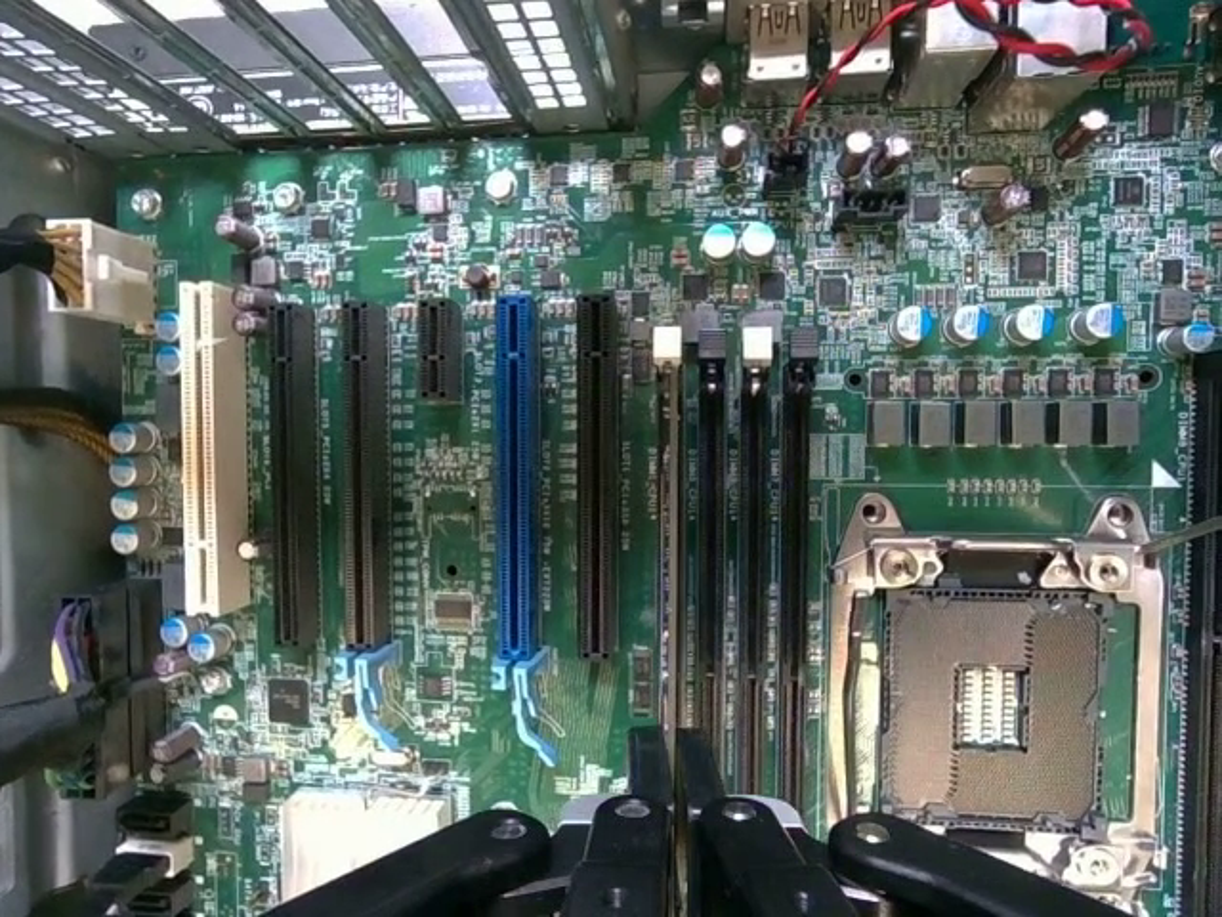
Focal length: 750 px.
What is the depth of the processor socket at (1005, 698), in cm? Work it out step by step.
True size ≈ 7.9 cm
Edge pixels: (827, 696), (1163, 701)
Size in pixels = √((1163 − 827)² + (701 − 696)²) = 336 px
Depth = focal length × true size ÷ size in pixels = 750 × 7.9 ÷ 336 = 17.6 cm
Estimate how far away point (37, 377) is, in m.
0.195
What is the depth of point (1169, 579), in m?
0.177
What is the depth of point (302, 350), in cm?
19.7
